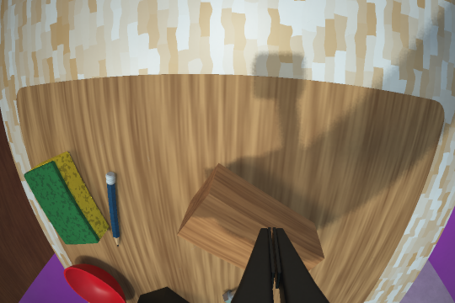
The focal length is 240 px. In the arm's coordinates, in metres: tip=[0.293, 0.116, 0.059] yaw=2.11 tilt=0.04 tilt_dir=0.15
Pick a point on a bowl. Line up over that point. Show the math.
Bowl: pixel (93, 285)
Going straight down, the gripper lands at: (265, 157)
Gap right in the image ≈ -0.247 m
Gap up in the image ≈ -0.217 m
Image right, in the arm's axes = (cos(yaw), sin(yaw)) = (cos(2.11), sin(2.11)) = (-0.513, 0.858)
Image up, in the arm's axes = (-sin(yaw), cos(yaw)) = (-0.858, -0.513)
Move = gap right · image right + gap up · image up = -0.247 · (-0.513, 0.858) + (-0.217) · (-0.858, -0.513) = (0.313, -0.101) m
New position = tip + move = (0.293, 0.116) + (0.313, -0.101) = (0.606, 0.015) m
Length of the move = √(0.313² + (-0.101)²) = 0.329 m
Lined up to begin with (within 0.02 m)? 0.329 ≥ 0.02, so no
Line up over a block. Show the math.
Block: pixel (242, 220)
Going straight down, the gripper lands at: (265, 157)
Gap right in the image ≈ -0.016 m
Gap up in the image ≈ -0.027 m
Image right, in the arm's axes = (cos(yaw), sin(yaw)) = (cos(2.11), sin(2.11)) = (-0.513, 0.858)
Image up, in the arm's axes = (-sin(yaw), cos(yaw)) = (-0.858, -0.513)
Move = gap right · image right + gap up · image up = -0.016 · (-0.513, 0.858) + (-0.027) · (-0.858, -0.513) = (0.031, 0.000) m
New position = tip + move = (0.293, 0.116) + (0.031, 0.000) = (0.324, 0.116) m
Length of the move = √(0.031² + 0.000²) = 0.031 m
Lined up to begin with (within 0.02 m)? 0.031 ≥ 0.02, so no
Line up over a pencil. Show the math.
Pencil: pixel (113, 205)
Going straight down, the gripper lands at: (265, 157)
Gap right in the image ≈ -0.145 m
Gap up in the image ≈ -0.051 m
Image right, in the arm's axes = (cos(yaw), sin(yaw)) = (cos(2.11), sin(2.11)) = (-0.513, 0.858)
Image up, in the arm's axes = (-sin(yaw), cos(yaw)) = (-0.858, -0.513)
Move = gap right · image right + gap up · image up = -0.145 · (-0.513, 0.858) + (-0.051) · (-0.858, -0.513) = (0.118, -0.098) m
New position = tip + move = (0.293, 0.116) + (0.118, -0.098) = (0.411, 0.018) m
Length of the move = √(0.118² + (-0.098)²) = 0.153 m
Lined up to begin with (within 0.02 m)? 0.153 ≥ 0.02, so no
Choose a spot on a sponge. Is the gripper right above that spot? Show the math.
Sponge: pixel (66, 200)
Going straight down, the gripper lands at: (265, 157)
Gap right in the image ≈ -0.185 m
Gap up in the image ≈ -0.037 m
Image right, in the arm's axes = (cos(yaw), sin(yaw)) = (cos(2.11), sin(2.11)) = (-0.513, 0.858)
Image up, in the arm's axes = (-sin(yaw), cos(yaw)) = (-0.858, -0.513)
Move = gap right · image right + gap up · image up = -0.185 · (-0.513, 0.858) + (-0.037) · (-0.858, -0.513) = (0.127, -0.140) m
New position = tip + move = (0.293, 0.116) + (0.127, -0.140) = (0.420, -0.024) m
Length of the move = √(0.127² + (-0.140)²) = 0.189 m
Lined up (within 0.02 m)? 0.189 ≥ 0.02, so no
